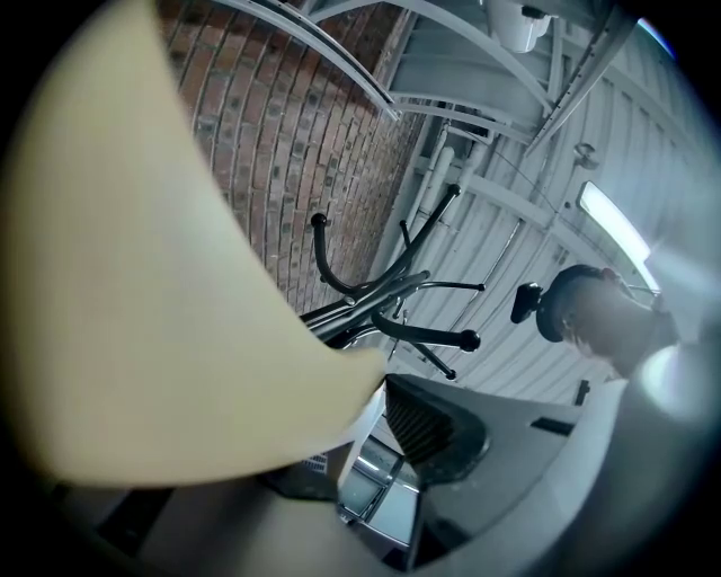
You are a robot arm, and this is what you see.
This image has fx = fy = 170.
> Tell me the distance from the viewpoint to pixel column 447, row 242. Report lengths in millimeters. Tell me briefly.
Relative to the camera, pixel column 447, row 242 sits at a depth of 1422 millimeters.
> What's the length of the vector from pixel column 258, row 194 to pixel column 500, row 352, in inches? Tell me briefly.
The 3D distance between pixel column 258, row 194 and pixel column 500, row 352 comes to 87.8 inches.
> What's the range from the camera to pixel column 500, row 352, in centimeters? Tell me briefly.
The z-distance from the camera to pixel column 500, row 352 is 142.9 centimeters.
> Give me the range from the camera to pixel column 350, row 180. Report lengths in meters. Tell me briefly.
Pixel column 350, row 180 is at a depth of 0.738 meters.
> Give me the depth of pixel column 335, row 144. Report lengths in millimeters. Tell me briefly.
The camera is separated from pixel column 335, row 144 by 548 millimeters.
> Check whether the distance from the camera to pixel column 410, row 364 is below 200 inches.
yep
